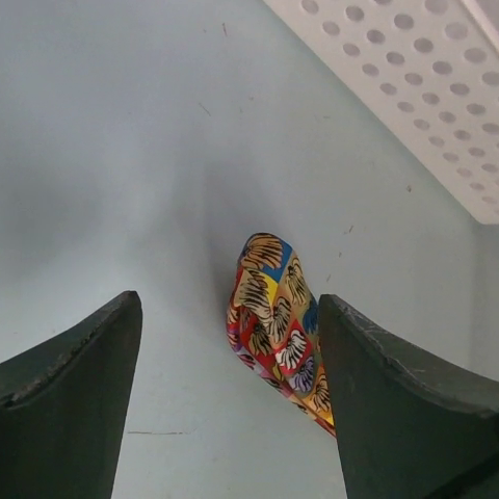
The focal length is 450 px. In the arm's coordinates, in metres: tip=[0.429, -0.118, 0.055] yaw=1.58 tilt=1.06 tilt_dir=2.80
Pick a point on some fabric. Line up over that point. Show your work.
Fabric: pixel (273, 306)
Going straight down, the gripper lands at: (170, 299)
Gap right in the image ≈ 0.022 m
Gap up in the image ≈ -0.001 m
Image right, in the arm's axes = (cos(yaw), sin(yaw)) = (cos(1.58), sin(1.58)) = (-0.009, 1.000)
Image up, in the arm's axes = (-sin(yaw), cos(yaw)) = (-1.000, -0.009)
Move = gap right * image right + gap up * image up = 0.022 * (-0.009, 1.000) + (-0.001) * (-1.000, -0.009) = (0.001, 0.022) m
Goal = tip + move = (0.429, -0.118) + (0.001, 0.022) = (0.430, -0.096) m
Length of the move = sqrt(0.001^2 + 0.022^2) = 0.022 m
Lined up to begin with (within 0.02 m)? 0.022 >= 0.02, so no
